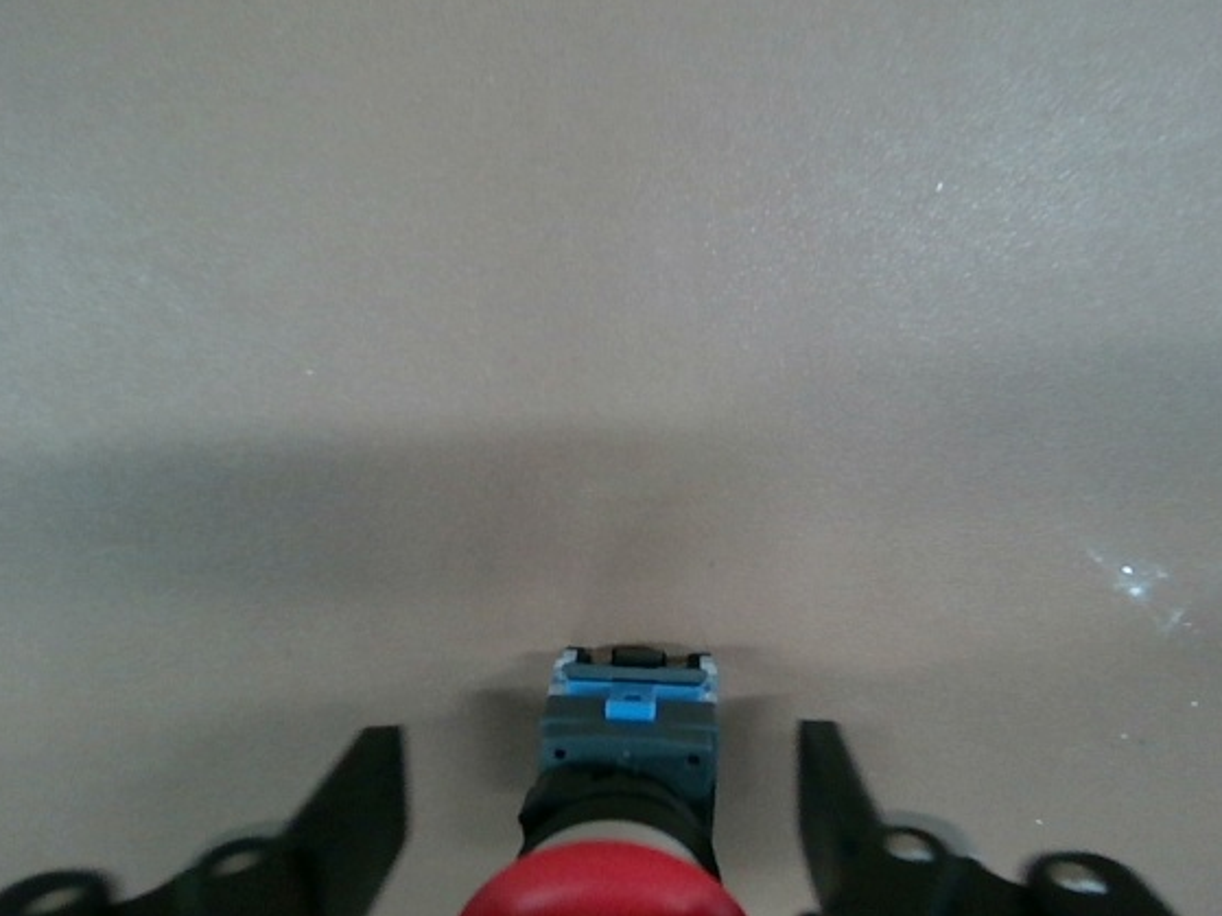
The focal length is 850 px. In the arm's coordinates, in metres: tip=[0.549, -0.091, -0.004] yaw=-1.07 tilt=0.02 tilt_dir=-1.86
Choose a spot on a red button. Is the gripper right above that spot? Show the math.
Red button: at (619, 866)
Where the gripper would land: (603, 747)
Gap right in the picture ~ 0.005 m
Gap up in the picture ~ 0.019 m (as if seen from straight overhead; perspective puts the point's pixel below the landing spot)
Picture right, in the arm's axes = (cos(yaw), sin(yaw)) = (cos(-1.07), sin(-1.07)) = (0.480, -0.877)
Picture up, in the arm's axes = (-sin(yaw), cos(yaw)) = (0.877, 0.480)
Move = gap right * picture right + gap up * picture up = 0.005 * (0.480, -0.877) + 0.019 * (0.877, 0.480) = (0.019, 0.005) m
Target = tip + move = (0.549, -0.091) + (0.019, 0.005) = (0.568, -0.086) m
Distance to move = sqrt(0.019**2 + 0.005**2) = 0.01965 m
Lined up (within 0.02 m)? 0.01965 < 0.02, so yes
